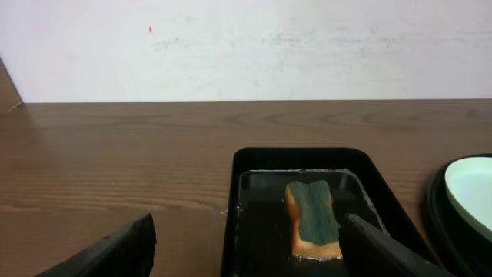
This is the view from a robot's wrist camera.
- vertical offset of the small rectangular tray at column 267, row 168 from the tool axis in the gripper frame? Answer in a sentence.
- Move the gripper 12.9 cm down.
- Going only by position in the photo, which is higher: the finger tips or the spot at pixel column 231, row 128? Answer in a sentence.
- The spot at pixel column 231, row 128 is higher in the photo.
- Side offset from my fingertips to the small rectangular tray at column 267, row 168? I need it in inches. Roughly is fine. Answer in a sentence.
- It's 1 inch right.
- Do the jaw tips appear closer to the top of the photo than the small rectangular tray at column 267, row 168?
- No.
